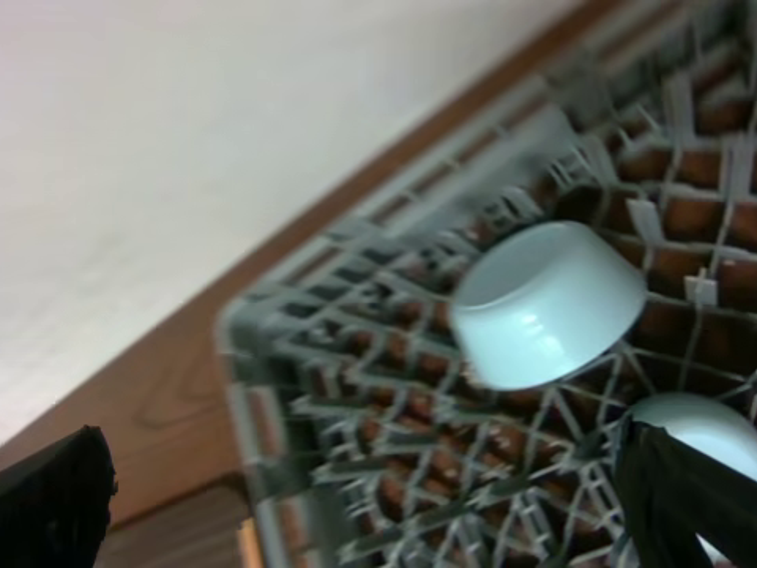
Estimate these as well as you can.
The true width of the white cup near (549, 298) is 10 cm.
